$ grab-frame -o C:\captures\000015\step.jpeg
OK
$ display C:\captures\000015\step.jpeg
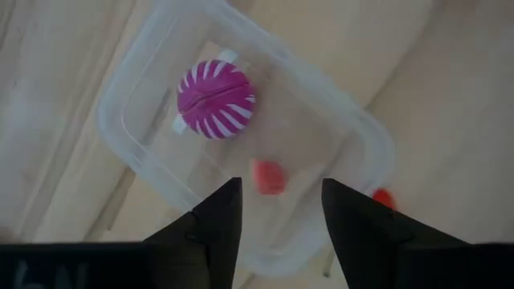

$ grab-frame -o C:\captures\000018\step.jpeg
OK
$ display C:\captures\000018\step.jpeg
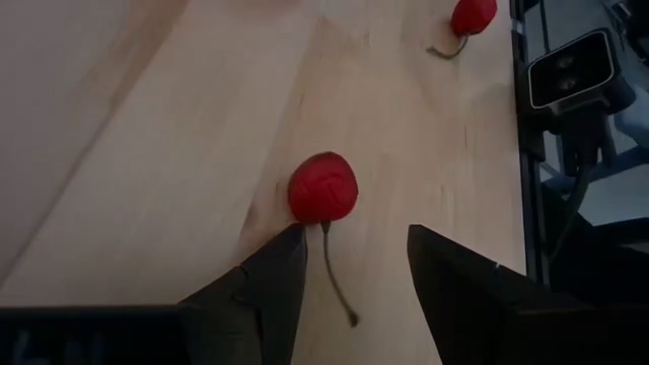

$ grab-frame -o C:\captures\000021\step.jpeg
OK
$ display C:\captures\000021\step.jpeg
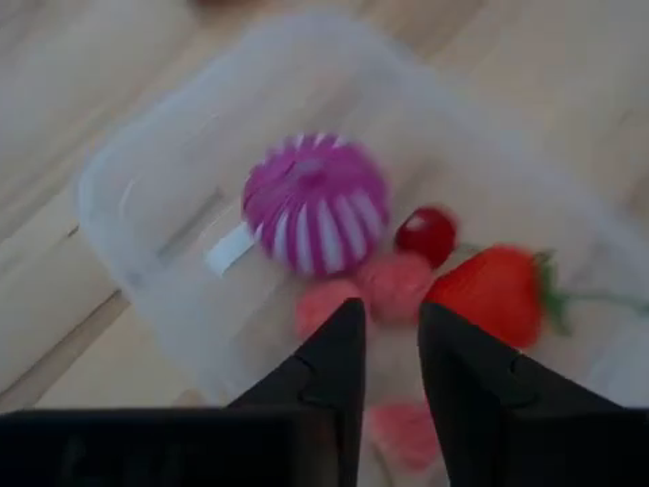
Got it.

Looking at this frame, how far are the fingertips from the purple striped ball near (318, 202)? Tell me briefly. Distance is 0.056 m.
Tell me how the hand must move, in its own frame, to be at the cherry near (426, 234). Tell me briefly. Travel 0.018 m right, 0.003 m up and 0.061 m forward.
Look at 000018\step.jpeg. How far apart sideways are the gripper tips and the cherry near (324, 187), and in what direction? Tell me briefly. It's 0.011 m left.
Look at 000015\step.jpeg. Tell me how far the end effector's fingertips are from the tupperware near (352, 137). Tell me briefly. It's 0.106 m.
